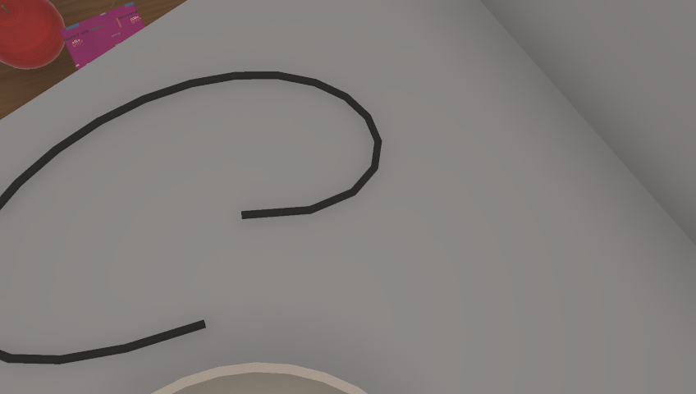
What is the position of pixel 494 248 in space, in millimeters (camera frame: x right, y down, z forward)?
(62, 22, 257)

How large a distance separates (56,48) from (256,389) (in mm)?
479

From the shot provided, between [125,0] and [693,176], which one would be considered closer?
[693,176]

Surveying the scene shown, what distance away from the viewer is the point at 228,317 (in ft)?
0.785

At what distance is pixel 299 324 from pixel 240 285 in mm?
28

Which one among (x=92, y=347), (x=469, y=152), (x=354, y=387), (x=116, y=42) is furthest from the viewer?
(x=116, y=42)

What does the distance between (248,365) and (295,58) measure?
0.136 metres

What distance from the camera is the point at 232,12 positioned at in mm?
267

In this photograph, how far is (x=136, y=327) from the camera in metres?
0.235

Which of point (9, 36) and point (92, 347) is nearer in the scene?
point (92, 347)

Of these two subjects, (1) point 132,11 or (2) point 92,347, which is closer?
(2) point 92,347

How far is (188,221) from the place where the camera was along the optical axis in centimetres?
24.6

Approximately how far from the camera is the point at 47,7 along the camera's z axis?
55.5cm

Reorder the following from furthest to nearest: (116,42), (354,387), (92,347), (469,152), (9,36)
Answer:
(9,36) → (116,42) → (469,152) → (92,347) → (354,387)

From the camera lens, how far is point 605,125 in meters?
0.265

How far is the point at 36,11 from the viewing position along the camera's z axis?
54.4 centimetres

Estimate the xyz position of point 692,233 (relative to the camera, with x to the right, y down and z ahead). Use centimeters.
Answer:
(15.0, 1.6, 26.3)

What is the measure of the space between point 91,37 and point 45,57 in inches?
4.01

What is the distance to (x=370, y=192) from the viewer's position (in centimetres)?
25.6

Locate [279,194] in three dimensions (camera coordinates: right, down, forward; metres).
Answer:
(-0.029, -0.001, 0.252)

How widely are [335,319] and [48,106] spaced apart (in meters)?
0.147

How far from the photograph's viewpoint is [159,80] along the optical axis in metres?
0.257

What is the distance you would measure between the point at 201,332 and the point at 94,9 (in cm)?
49.3
